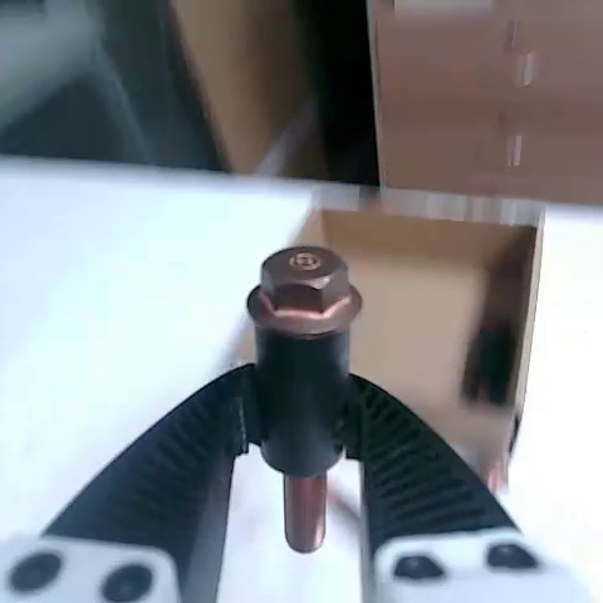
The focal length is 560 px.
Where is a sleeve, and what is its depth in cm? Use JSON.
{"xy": [299, 378], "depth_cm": 11.9}
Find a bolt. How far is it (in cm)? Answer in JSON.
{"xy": [305, 295], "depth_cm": 11.1}
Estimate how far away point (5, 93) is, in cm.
88.5
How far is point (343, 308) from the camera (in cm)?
11.7
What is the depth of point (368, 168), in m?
1.816
